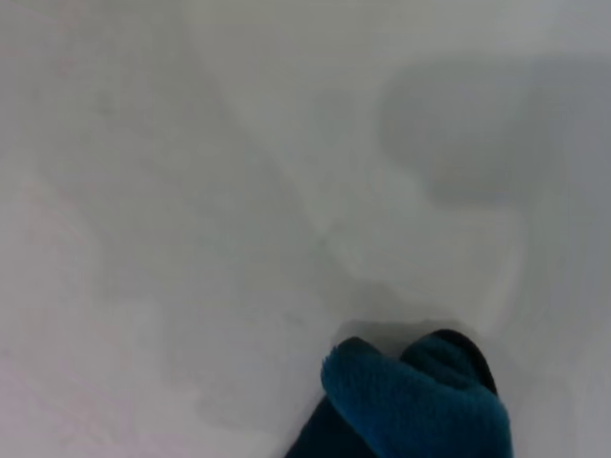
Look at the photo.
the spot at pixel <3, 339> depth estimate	19.8cm
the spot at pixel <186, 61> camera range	20.7cm
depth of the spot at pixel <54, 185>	20.1cm
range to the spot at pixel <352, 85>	21.4cm
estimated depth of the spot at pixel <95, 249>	20.2cm
